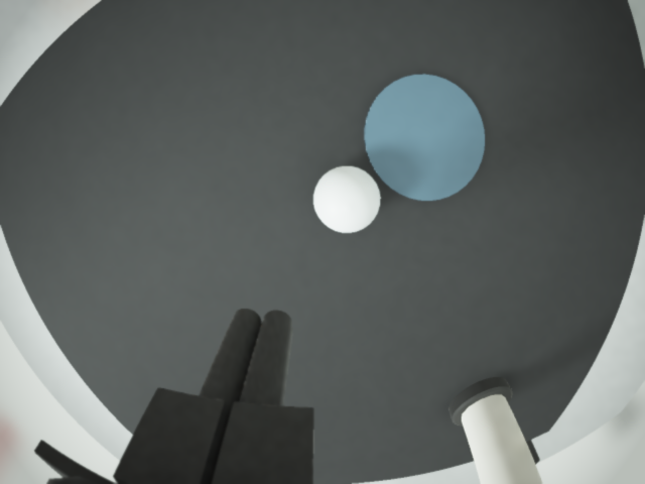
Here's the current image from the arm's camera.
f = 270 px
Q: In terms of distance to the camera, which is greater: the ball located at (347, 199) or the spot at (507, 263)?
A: The spot at (507, 263)
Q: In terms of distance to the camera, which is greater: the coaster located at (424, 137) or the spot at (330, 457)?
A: The spot at (330, 457)
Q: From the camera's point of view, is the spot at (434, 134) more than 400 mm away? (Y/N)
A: N
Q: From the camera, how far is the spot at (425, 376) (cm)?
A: About 26.7 cm
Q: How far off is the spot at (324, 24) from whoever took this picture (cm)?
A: About 14.8 cm
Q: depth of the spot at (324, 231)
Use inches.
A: About 8.1 in
